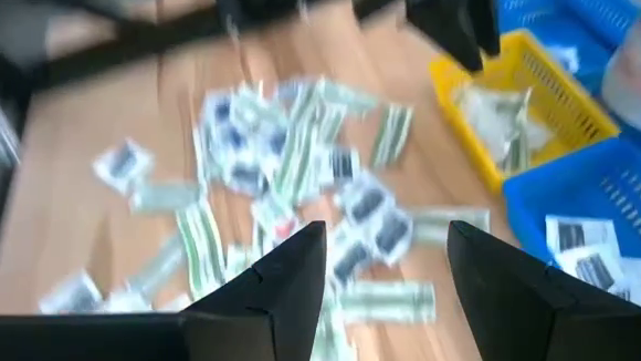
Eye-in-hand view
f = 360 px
Left or right of the claw is the yellow bin at x=522, y=69?
Looks like right.
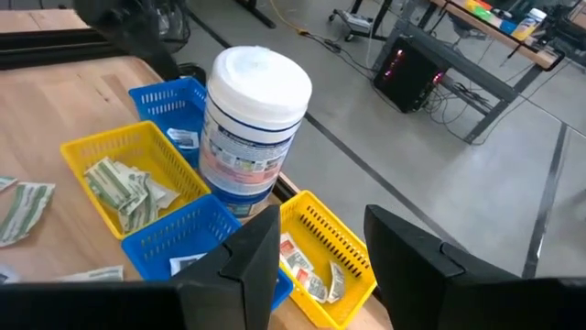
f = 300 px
Left or right of the claw is the green-and-white strip packet at x=33, y=195?
Looks like left.
